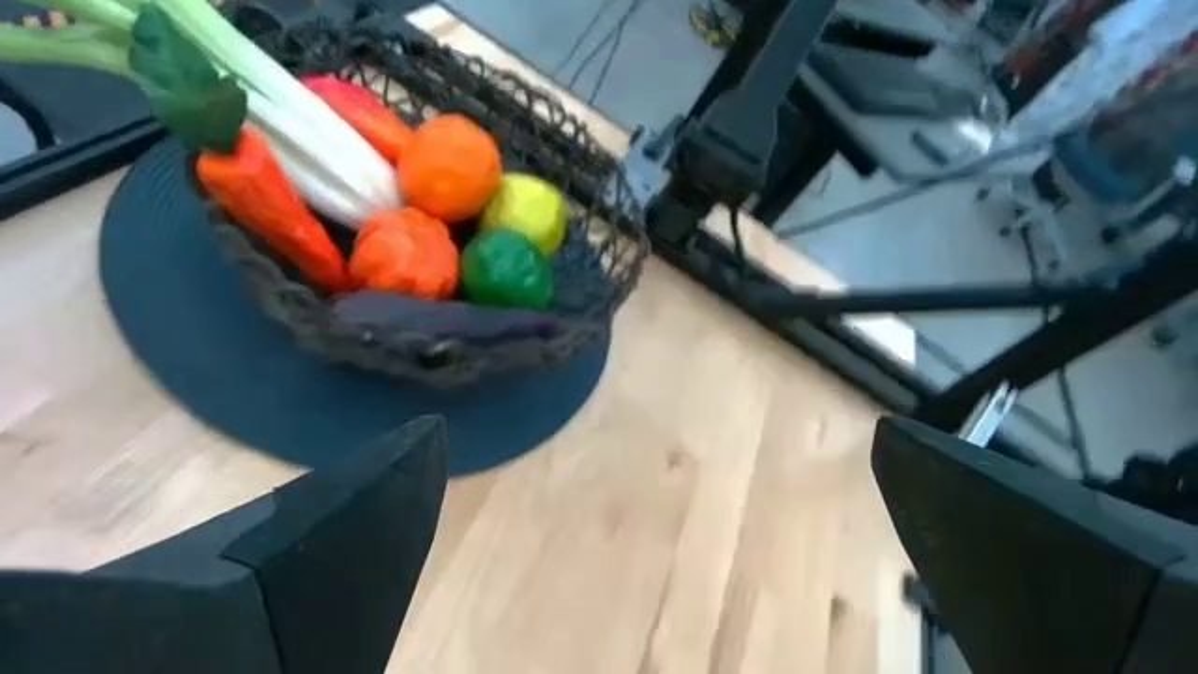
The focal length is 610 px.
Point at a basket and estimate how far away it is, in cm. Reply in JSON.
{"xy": [435, 77], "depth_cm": 61.7}
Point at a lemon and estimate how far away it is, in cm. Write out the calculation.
Pixel: (526, 208)
Endpoints: (494, 196), (566, 227)
Span in pixels = √((566 - 494)² + (227 - 196)²) = 78 px
Physical span ≈ 6.2 cm
Distance = focal length × physical span / span in pixels = 610 × 6.2 / 78 = 48.5 cm
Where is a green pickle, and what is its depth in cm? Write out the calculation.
Pixel: (506, 264)
Endpoints: (460, 265), (550, 270)
Span in pixels = √((550 - 460)² + (270 - 265)²) = 90 px
Physical span ≈ 6.6 cm
Distance = focal length × physical span / span in pixels = 610 × 6.6 / 90 = 44.7 cm
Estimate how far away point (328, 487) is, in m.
0.078
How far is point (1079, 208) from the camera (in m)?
3.942
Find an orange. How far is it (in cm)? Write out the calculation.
Pixel: (452, 165)
Endpoints: (428, 211), (473, 123)
Span in pixels = √((473 - 428)² + (211 - 123)²) = 99 px
Physical span ≈ 7.2 cm
Distance = focal length × physical span / span in pixels = 610 × 7.2 / 99 = 44.4 cm
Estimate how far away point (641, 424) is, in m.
0.503
